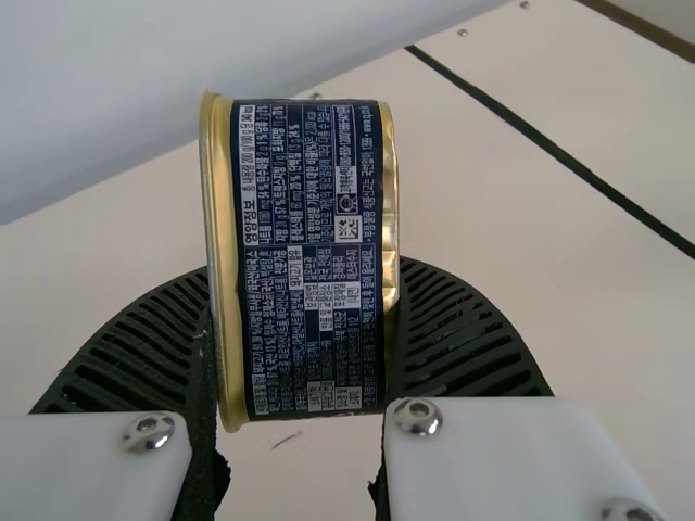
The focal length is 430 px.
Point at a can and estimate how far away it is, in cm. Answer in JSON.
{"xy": [300, 174], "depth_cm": 10.1}
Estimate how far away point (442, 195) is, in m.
0.428
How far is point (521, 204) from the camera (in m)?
0.425
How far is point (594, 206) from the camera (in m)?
0.424
